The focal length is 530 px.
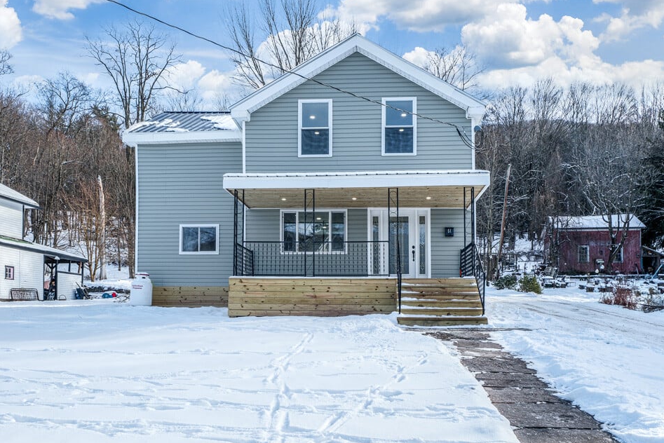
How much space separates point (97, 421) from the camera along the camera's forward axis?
14.2 feet

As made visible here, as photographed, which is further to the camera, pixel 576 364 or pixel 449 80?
pixel 449 80

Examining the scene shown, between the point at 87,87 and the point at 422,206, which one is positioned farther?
the point at 87,87

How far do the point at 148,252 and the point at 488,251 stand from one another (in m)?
20.3

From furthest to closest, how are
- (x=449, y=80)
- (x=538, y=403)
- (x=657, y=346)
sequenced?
(x=449, y=80), (x=657, y=346), (x=538, y=403)

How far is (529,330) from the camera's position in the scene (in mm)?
10094

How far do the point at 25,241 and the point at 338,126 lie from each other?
18.5m

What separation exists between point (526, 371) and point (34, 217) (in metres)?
34.2

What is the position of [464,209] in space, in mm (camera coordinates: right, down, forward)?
(3230, -300, 13024)

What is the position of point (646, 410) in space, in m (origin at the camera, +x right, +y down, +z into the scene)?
(2.67, 1.61, 4.57)

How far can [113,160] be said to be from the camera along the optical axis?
115ft

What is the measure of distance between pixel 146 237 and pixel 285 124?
5.08 m

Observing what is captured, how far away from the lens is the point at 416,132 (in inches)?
557

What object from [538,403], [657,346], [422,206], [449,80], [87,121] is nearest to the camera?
[538,403]

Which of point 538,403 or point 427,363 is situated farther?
point 427,363

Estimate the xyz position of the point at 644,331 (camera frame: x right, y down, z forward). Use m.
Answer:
(5.98, 2.10, 10.26)

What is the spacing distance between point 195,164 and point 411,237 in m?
6.37

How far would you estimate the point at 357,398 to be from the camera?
202 inches

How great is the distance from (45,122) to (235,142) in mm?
27626

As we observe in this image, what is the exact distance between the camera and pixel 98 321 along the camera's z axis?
11.8 meters

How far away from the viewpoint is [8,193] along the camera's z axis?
23991 millimetres

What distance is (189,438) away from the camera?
3.98 m

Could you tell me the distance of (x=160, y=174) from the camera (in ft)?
49.5
